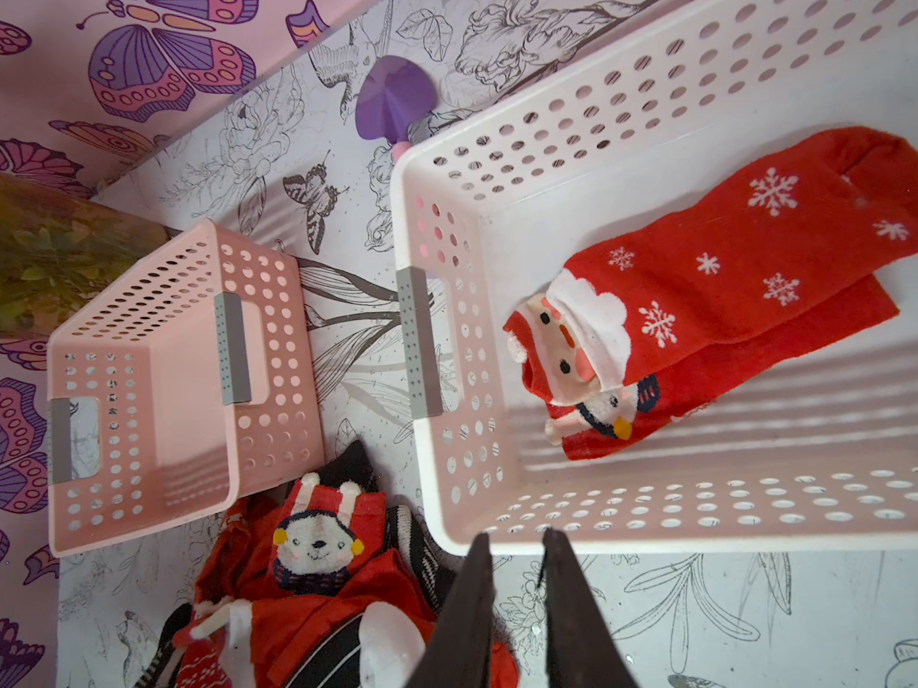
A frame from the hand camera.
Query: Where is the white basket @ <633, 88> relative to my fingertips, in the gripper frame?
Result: right by 5.9 centimetres; up by 10.3 centimetres; forward by 17.5 centimetres
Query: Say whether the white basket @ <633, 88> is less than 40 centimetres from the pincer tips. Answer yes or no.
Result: yes
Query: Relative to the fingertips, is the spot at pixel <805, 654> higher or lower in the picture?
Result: lower
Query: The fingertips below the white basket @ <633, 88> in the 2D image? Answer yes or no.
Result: yes
